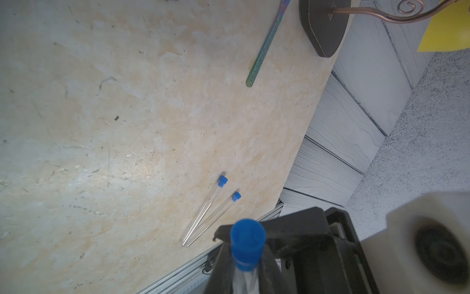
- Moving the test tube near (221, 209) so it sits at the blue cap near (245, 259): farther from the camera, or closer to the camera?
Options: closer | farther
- closer
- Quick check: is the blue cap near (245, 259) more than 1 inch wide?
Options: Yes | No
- No
